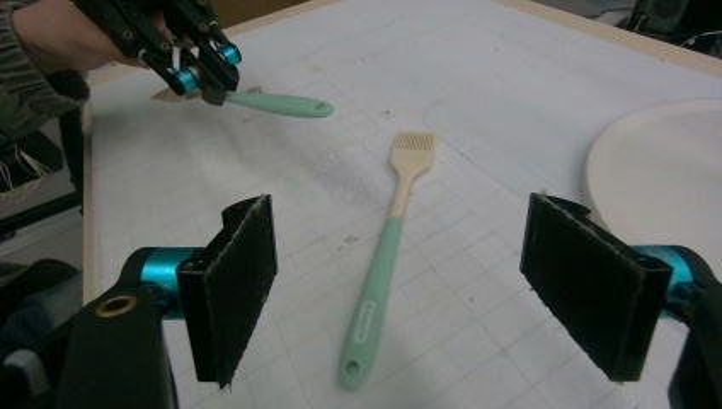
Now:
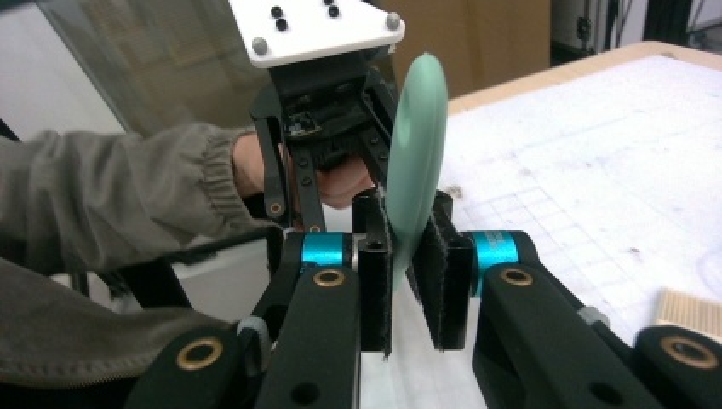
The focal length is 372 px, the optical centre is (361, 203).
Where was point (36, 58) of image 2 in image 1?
out of view
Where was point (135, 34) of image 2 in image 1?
out of view
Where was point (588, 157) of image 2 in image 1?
[363, 53]
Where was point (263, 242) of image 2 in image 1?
[79, 208]
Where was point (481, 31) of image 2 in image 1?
out of view
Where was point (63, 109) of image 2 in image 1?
out of view
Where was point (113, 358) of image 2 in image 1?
out of view
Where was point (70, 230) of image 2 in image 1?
out of view
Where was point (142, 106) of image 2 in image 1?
out of view
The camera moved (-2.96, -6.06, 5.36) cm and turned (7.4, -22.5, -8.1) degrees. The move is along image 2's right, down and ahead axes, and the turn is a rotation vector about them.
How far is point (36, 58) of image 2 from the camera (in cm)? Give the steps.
In image 1: out of view, so can't triangulate
Depth by eye ~ 182.4 cm
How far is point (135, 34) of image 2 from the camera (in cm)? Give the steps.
In image 1: out of view, so can't triangulate
Depth by eye ~ 195.6 cm
